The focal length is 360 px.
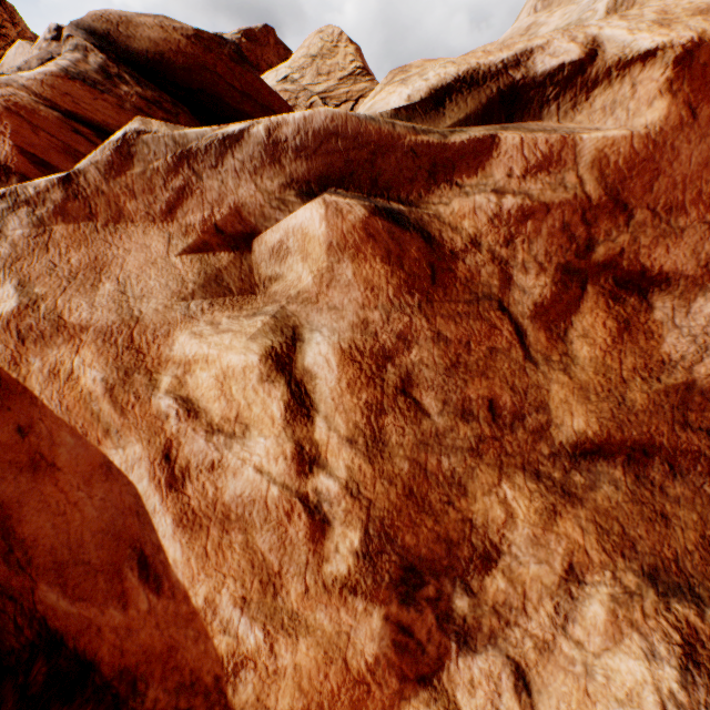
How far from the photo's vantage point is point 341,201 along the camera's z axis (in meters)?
3.61

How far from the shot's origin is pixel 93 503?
11.9ft

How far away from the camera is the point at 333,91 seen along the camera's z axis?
119ft

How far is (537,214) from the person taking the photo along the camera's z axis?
361 centimetres

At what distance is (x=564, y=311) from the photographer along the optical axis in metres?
3.75

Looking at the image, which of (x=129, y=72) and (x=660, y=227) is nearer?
(x=660, y=227)

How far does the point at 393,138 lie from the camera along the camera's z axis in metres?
3.85

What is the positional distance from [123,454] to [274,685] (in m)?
2.61

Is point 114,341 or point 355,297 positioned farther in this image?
point 114,341

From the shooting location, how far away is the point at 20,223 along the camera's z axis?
13.8 feet

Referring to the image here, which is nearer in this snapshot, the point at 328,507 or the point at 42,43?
the point at 328,507

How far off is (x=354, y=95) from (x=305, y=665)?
44.2 meters

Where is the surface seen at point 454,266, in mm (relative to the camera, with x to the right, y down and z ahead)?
(1034, -918, 3695)

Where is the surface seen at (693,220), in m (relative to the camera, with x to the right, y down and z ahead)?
(3.30, -1.31, 3.46)

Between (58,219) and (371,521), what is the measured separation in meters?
5.03

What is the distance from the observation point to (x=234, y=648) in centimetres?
327

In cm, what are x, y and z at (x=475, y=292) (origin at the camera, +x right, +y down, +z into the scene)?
(125, -65, 370)

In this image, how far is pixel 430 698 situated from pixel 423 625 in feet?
2.18

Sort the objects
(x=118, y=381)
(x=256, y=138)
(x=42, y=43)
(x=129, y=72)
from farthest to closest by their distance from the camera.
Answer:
1. (x=42, y=43)
2. (x=129, y=72)
3. (x=256, y=138)
4. (x=118, y=381)

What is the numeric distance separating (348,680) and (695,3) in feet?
22.7

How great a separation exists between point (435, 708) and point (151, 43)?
548 inches

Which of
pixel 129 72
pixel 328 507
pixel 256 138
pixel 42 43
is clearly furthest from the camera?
pixel 42 43

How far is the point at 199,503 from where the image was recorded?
344 centimetres
